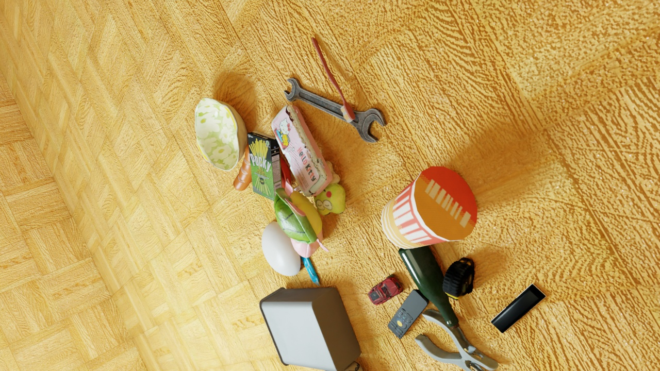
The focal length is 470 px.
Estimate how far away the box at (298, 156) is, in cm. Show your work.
Opposite edges: (279, 111), (322, 191)
Real span ≈ 18.9 cm
Span in the image = √((322 - 279)² + (191 - 111)²) = 91 px
Depth = focal length · real span / span in the image = 470 · 18.9 / 91 = 97.6 cm
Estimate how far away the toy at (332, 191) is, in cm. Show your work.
Opposite edges: (328, 161), (330, 213)
Real span ≈ 11.1 cm
Span in the image = √((330 - 328)² + (213 - 161)²) = 52 px
Depth = focal length · real span / span in the image = 470 · 11.1 / 52 = 100.3 cm
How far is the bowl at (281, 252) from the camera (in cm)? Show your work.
Opposite edges: (266, 225), (294, 275)
Real span ≈ 14.6 cm
Span in the image = √((294 - 266)² + (275 - 225)²) = 57 px
Depth = focal length · real span / span in the image = 470 · 14.6 / 57 = 120.4 cm
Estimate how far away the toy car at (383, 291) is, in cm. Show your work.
Opposite edges: (370, 300), (399, 281)
Real span ≈ 7.3 cm
Span in the image = √((399 - 370)² + (300 - 281)²) = 35 px
Depth = focal length · real span / span in the image = 470 · 7.3 / 35 = 98.0 cm
